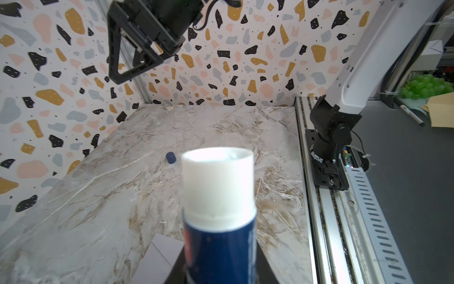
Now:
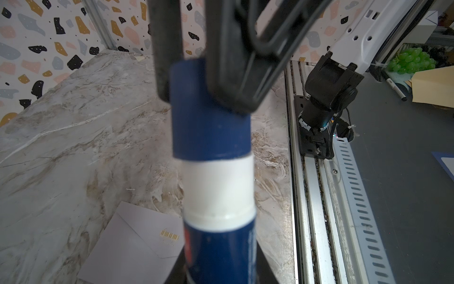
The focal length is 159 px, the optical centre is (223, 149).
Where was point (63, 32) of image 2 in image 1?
[115, 96]
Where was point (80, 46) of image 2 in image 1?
[126, 104]
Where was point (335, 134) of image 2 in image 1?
[349, 164]
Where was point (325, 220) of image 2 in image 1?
[346, 253]
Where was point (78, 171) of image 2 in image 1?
[122, 207]
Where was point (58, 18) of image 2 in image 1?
[113, 87]
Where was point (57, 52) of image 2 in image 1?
[110, 111]
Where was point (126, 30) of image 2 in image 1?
[159, 87]
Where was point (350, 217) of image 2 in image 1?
[372, 250]
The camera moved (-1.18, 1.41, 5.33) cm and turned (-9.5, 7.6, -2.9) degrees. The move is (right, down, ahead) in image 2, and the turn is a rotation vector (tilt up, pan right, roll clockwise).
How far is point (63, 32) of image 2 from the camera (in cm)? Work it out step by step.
In image 1: (115, 96)
Lens distortion: small, but non-square pixels can throw off triangulation
Depth ≈ 51.7 cm
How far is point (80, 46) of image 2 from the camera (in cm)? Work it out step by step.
In image 1: (126, 104)
Lens distortion: small, but non-square pixels can throw off triangulation
Depth ≈ 57.1 cm
